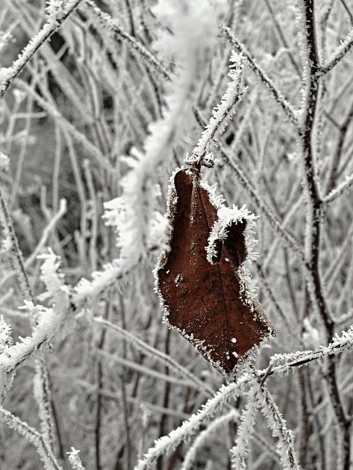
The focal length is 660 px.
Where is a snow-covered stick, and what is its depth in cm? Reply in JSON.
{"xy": [258, 199], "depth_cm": 27.7}
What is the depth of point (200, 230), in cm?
20.0
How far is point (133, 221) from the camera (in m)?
0.156
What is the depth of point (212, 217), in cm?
20.0
